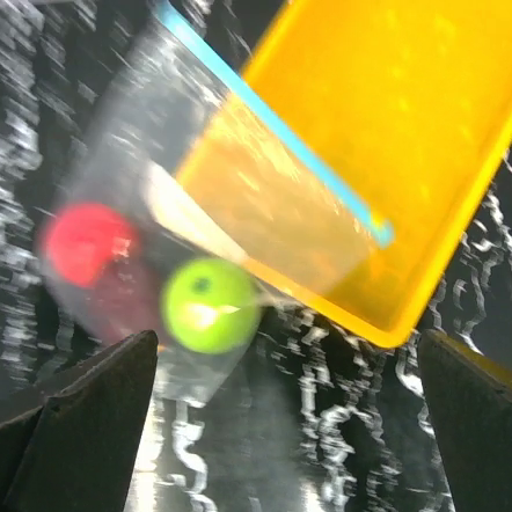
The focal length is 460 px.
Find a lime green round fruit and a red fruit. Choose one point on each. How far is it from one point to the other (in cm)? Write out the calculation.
Lime green round fruit: pixel (211, 313), depth ≈ 35.7 cm
Red fruit: pixel (87, 236), depth ≈ 40.1 cm
Difference in the image plane ≈ 13.5 cm
Depth difference = 40.1 - 35.7 = 4.4 cm
Total distance = √(difference in the image plane² + depth difference²) = √(13.5² + 4.4²) = 14.2 cm
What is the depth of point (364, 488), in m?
0.412
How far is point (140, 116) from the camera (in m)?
0.420
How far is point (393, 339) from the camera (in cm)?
37.5
